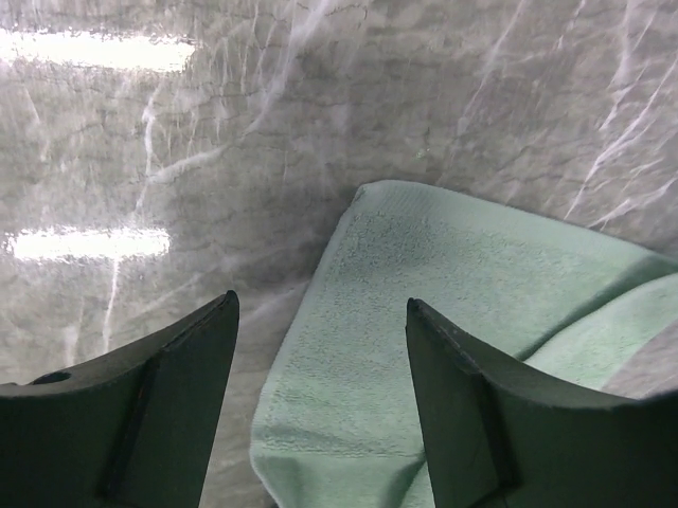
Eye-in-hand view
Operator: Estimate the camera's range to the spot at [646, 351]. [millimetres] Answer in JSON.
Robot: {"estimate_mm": 262}
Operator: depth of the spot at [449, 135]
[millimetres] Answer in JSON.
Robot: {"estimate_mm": 177}
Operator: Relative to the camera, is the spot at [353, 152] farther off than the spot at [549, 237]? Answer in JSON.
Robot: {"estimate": false}
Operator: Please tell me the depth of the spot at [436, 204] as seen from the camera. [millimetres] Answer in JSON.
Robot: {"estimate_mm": 188}
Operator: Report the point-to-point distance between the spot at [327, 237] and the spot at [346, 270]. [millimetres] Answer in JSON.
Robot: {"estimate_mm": 19}
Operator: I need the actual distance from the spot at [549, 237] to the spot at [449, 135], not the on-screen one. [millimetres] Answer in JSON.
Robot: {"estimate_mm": 80}
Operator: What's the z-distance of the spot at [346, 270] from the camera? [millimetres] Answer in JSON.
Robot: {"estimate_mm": 190}
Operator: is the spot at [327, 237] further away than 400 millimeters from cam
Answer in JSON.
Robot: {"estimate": false}
